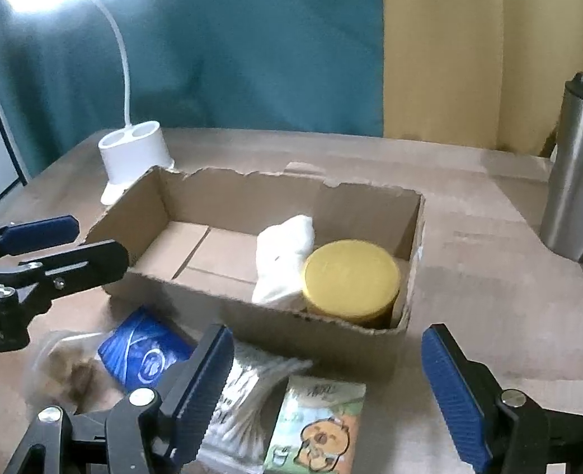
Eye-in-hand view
Question: How far away does the cardboard box at [343, 342] sit from the point where this was shot (inches)?
Answer: 6.9 inches

Question: Depth estimate for the yellow-lidded jar at [352, 283], please. Report lengths in inches.
Answer: 7.3 inches

Question: Camera-wise, the white cloth at [285, 258] or point [395, 375], which is closer?
Answer: point [395, 375]

Question: If I'm looking through this camera, how far away is point [273, 223] (inches)?
Answer: 11.9 inches

Question: distance camera point [172, 21]
Report lengths in inches.
Answer: 16.7 inches

Question: Can you tell if the cotton-swab bag at [248, 398] is closer to the camera than point [118, 33]?
Answer: yes

Question: Compare the depth of point [374, 78] and point [375, 398]; which is closer to the camera?
Answer: point [375, 398]

Question: Is point [257, 108] nearer than 30 inches to the camera or not?
Answer: yes

